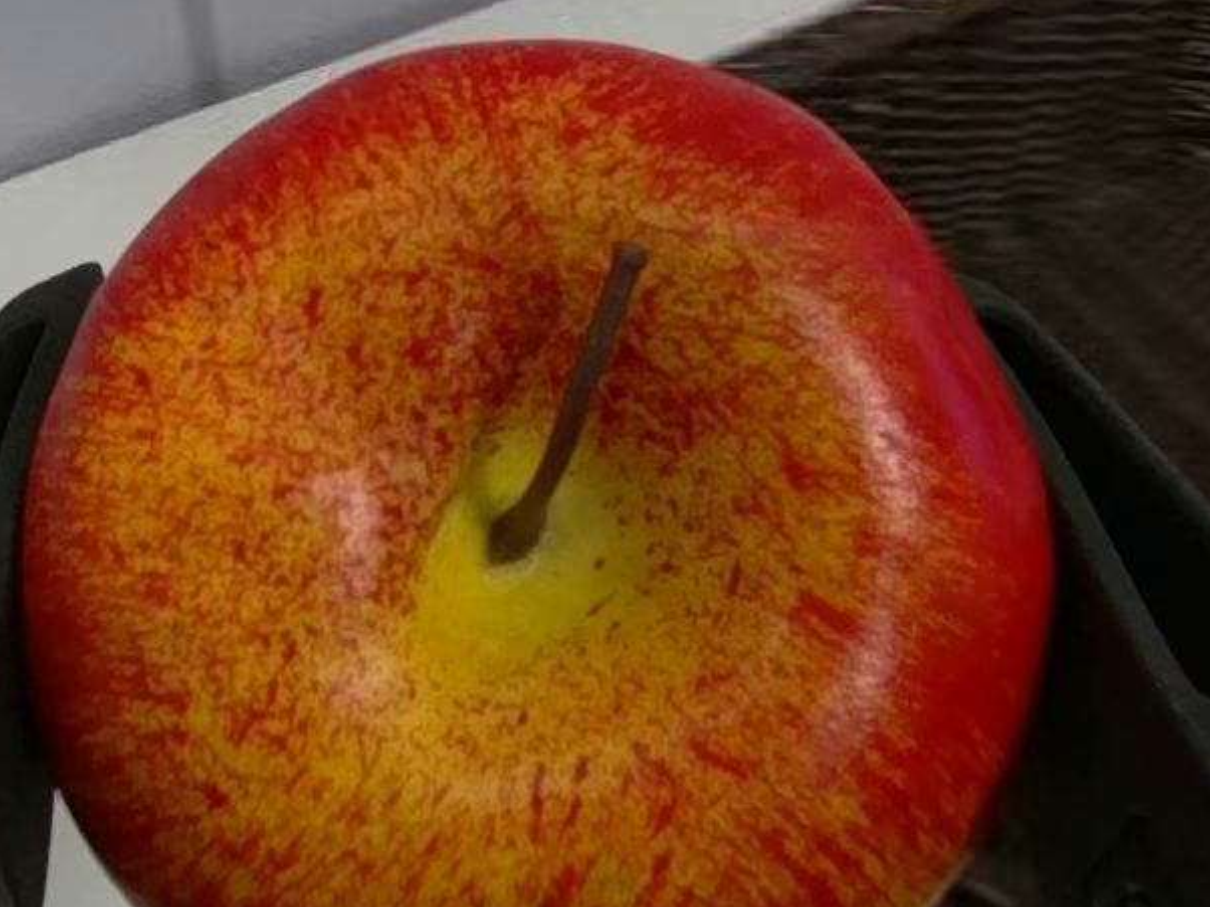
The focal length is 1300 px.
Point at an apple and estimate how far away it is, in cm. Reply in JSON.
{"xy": [533, 777], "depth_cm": 7.3}
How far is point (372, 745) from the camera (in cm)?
7.4
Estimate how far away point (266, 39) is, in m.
0.429
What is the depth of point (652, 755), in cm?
7.3
